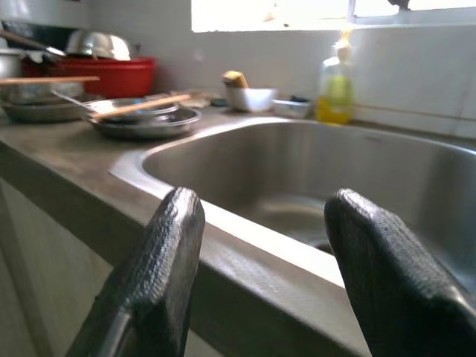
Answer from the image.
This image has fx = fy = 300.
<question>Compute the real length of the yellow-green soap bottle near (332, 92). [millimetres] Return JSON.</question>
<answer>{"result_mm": 198}</answer>
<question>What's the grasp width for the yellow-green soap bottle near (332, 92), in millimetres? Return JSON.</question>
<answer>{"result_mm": 61}</answer>
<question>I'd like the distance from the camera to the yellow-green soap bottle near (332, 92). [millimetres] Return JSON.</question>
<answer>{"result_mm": 621}</answer>
